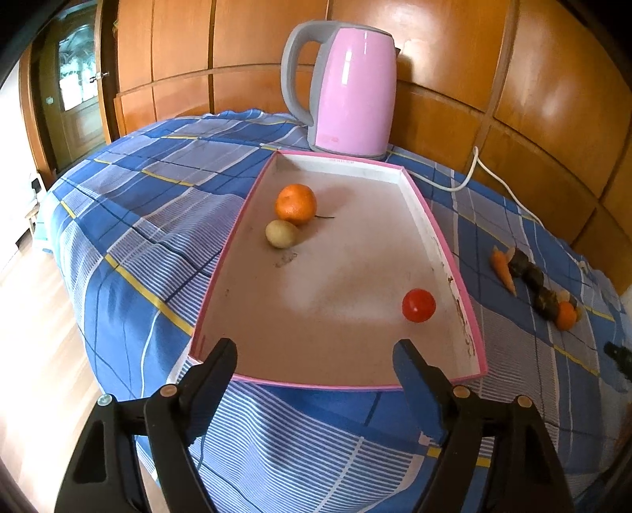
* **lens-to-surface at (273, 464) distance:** 11.4 cm
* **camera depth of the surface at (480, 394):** 13.7 cm
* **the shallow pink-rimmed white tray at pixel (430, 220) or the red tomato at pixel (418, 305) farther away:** the shallow pink-rimmed white tray
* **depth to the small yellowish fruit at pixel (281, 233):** 20.3 cm
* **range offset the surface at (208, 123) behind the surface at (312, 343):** 35.8 cm
